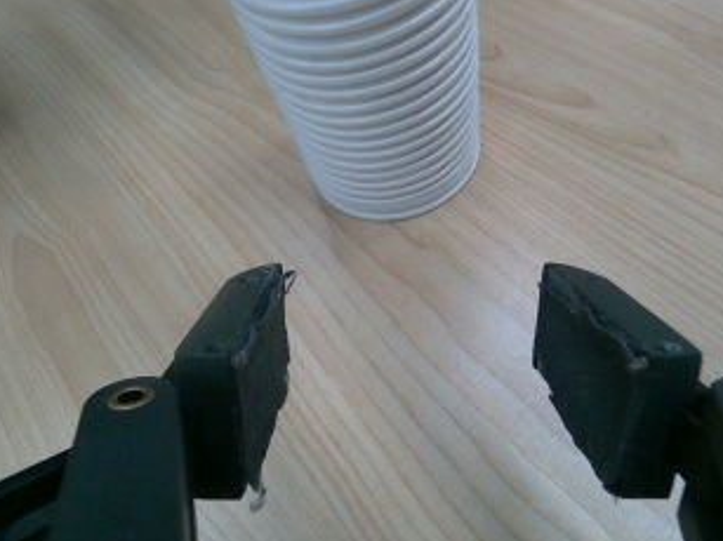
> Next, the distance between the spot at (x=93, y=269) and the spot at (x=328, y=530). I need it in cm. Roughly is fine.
15 cm
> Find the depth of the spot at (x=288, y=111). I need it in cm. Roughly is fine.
17 cm
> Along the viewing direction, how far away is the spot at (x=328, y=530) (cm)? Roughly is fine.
16 cm
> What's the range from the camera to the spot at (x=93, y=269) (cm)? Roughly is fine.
23 cm
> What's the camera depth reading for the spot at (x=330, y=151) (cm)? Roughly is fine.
17 cm
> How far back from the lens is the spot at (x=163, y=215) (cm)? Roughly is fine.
23 cm
